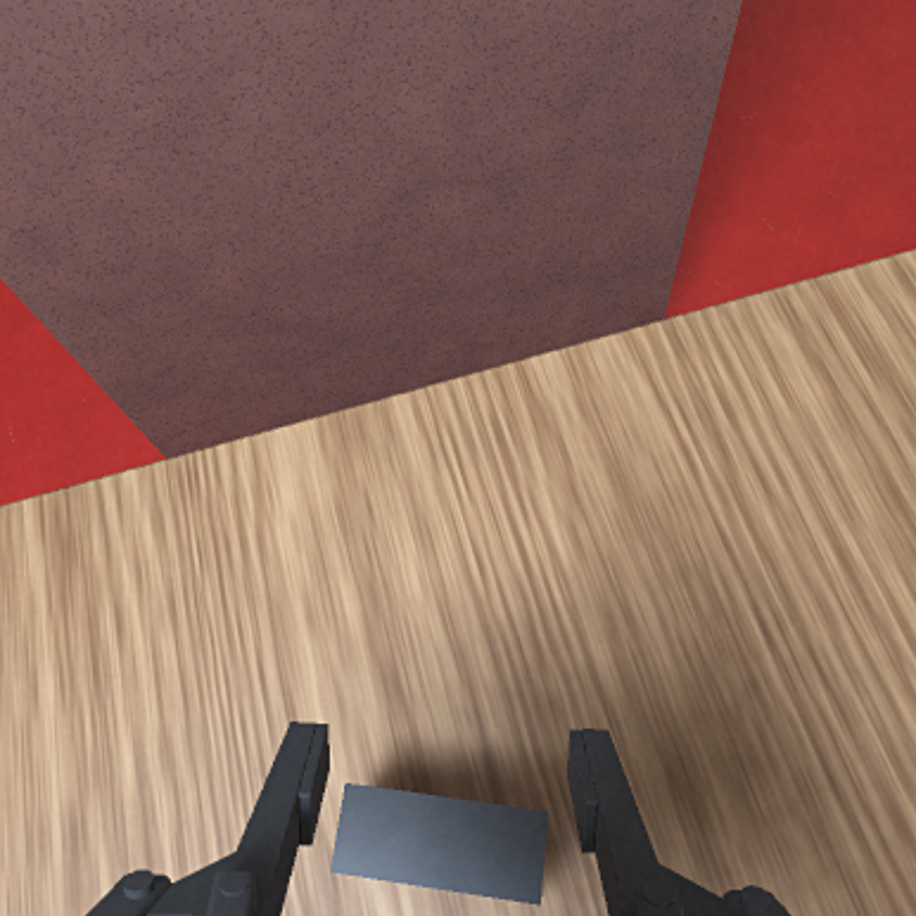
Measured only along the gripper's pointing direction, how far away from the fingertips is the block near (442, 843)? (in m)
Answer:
0.062
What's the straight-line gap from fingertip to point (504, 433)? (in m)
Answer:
0.194
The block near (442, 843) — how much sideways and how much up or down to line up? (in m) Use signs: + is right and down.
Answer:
-0.002, 0.075
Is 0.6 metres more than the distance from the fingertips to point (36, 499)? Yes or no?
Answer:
yes
